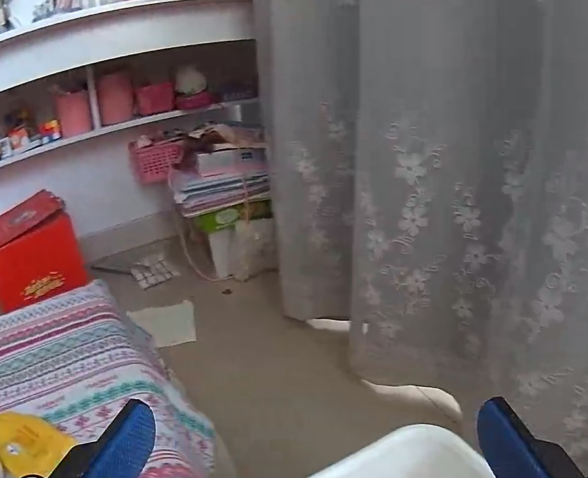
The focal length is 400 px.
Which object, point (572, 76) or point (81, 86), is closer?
point (572, 76)

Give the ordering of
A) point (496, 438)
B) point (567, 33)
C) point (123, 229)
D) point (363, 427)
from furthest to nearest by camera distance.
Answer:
point (123, 229), point (363, 427), point (567, 33), point (496, 438)

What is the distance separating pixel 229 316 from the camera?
0.93 meters

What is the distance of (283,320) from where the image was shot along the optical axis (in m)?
0.90

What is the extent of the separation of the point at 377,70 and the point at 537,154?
22.1 centimetres

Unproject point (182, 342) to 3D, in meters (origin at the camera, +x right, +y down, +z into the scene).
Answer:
(-0.255, 0.228, 0.856)

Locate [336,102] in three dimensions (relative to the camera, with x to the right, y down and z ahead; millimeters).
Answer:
(69, -235, 651)

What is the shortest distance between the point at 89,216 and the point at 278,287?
706 millimetres

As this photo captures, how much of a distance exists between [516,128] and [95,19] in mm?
799

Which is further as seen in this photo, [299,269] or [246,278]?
[246,278]

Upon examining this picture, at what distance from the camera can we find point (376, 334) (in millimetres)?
613

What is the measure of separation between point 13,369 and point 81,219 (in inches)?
35.20

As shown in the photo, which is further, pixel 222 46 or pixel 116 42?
pixel 222 46

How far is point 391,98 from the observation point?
46.2 cm

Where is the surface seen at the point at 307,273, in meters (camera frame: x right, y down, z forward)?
(0.027, 0.070, 0.807)

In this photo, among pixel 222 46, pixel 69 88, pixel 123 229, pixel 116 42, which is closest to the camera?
pixel 116 42

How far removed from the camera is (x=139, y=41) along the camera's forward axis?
0.74 metres

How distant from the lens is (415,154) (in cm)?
47.3

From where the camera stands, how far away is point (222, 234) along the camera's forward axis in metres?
1.03

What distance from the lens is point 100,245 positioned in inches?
49.48

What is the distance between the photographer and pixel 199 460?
0.40 metres

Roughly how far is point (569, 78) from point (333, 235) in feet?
1.76

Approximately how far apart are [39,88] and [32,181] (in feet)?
0.97
